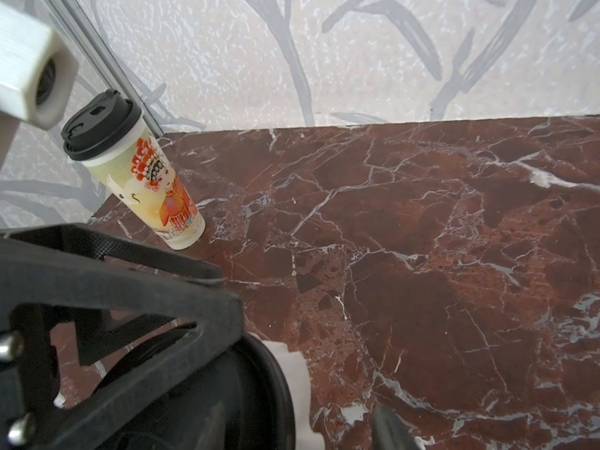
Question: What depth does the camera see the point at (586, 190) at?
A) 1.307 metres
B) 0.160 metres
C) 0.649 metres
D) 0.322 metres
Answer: D)

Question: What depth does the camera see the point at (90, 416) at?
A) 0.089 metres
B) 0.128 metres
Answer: A)

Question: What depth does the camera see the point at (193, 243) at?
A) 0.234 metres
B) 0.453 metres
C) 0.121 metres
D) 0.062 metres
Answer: B)

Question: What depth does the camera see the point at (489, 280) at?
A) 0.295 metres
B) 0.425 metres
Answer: A)

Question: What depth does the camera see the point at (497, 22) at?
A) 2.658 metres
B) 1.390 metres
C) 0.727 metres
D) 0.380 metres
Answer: D)

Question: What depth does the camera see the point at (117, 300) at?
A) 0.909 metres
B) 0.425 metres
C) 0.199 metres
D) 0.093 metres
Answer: D)

